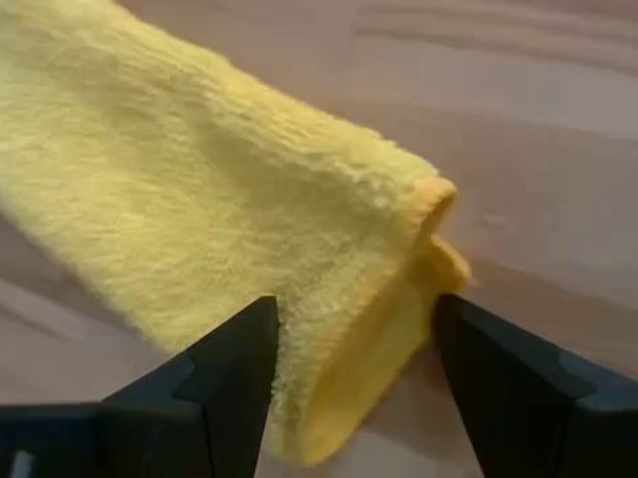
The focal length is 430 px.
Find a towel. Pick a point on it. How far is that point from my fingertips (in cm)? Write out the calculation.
Where the fingertips would meet: pixel (361, 313), depth ≈ 10.9 cm
Towel: pixel (205, 194), depth ≈ 12.5 cm
Ahead = object depth − fingertip depth = 12.5 − 10.9 = 1.6 cm
Right of the fingertips ≈ -4.4 cm
Down from the fingertips ≈ -3.2 cm
Total distance = √(ahead² + right² + down²) = √(1.6² + (-4.4)² + (-3.2)²) = 5.7 cm
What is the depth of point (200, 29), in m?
0.137
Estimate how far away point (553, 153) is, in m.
0.103
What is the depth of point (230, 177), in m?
0.121
